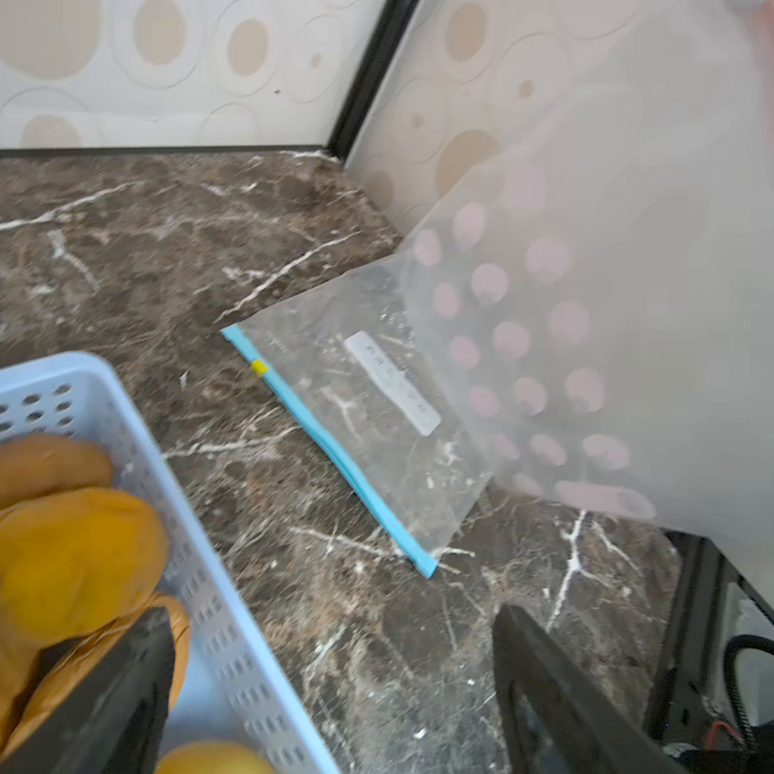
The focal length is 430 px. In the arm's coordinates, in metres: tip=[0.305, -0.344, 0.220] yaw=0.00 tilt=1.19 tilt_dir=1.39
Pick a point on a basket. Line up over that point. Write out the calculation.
Basket: pixel (60, 393)
Where the gripper would land: (182, 711)
Offset right in the picture ≈ -0.103 m
Offset up in the picture ≈ 0.129 m
Picture right, in the arm's axes = (cos(yaw), sin(yaw)) = (cos(0.00), sin(0.00)) = (1.000, 0.000)
Picture up, in the arm's axes = (-sin(yaw), cos(yaw)) = (0.000, 1.000)
Move = offset right · picture right + offset up · picture up = -0.103 · (1.000, 0.000) + 0.129 · (0.000, 1.000) = (-0.103, 0.129) m
Target = tip + move = (0.305, -0.344) + (-0.103, 0.129) = (0.202, -0.215) m
Distance to move = √((-0.103)² + 0.129²) = 0.165 m
Lined up to begin with (within 0.02 m)? 0.165 ≥ 0.02, so no
